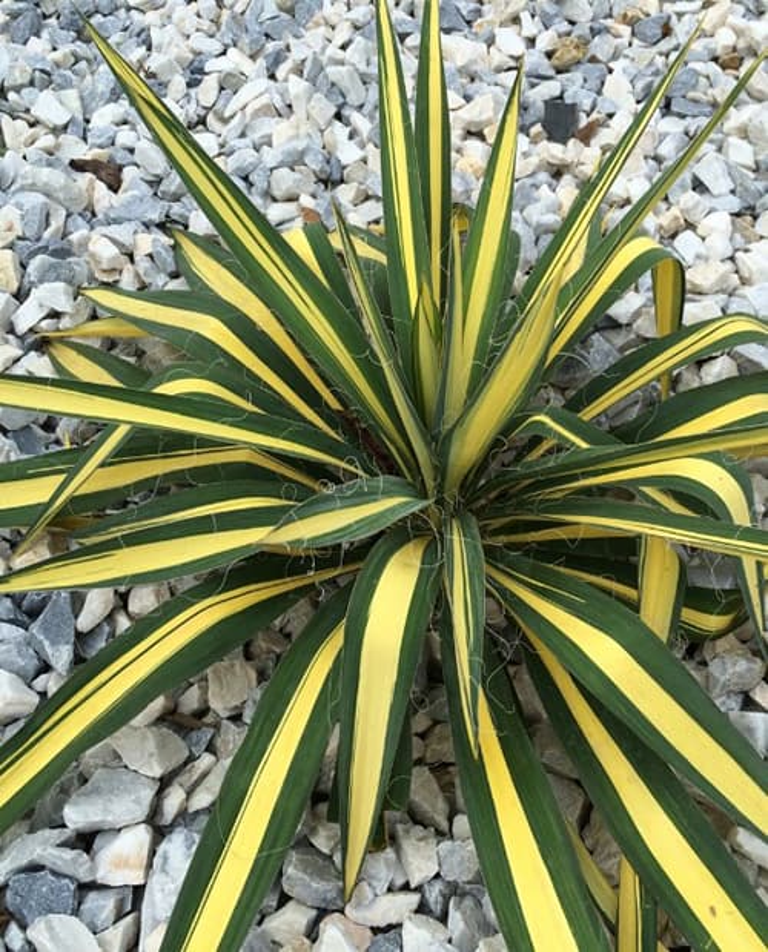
Find the depth of the sword-shaped leaf @ (261, 252). I need it in inches. -> That's 34 inches.
Find the depth of the white gravel stone @ (165, 880). I need it in inches. -> That's 31 inches.
Tell me if the sword-shaped leaf @ (261, 252) would slide into a 1 inch opening without touching the sides. Return a boolean. -> false
